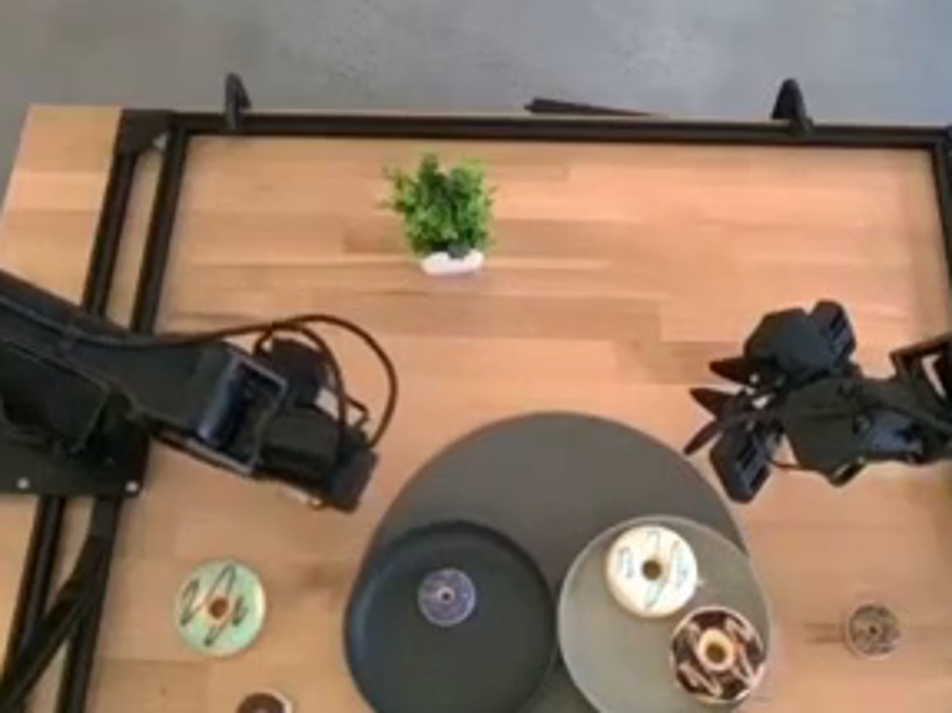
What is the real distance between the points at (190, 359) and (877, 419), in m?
0.463
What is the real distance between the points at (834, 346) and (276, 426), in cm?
43.9
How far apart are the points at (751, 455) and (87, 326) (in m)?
0.479
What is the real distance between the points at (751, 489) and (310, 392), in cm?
36.5
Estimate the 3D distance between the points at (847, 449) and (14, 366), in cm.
64.7
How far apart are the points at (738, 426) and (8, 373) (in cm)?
58.0
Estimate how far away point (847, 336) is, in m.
0.862
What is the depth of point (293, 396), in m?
0.871
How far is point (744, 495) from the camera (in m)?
0.797
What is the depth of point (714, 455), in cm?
78.6
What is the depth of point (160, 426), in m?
0.725
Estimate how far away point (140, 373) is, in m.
0.715
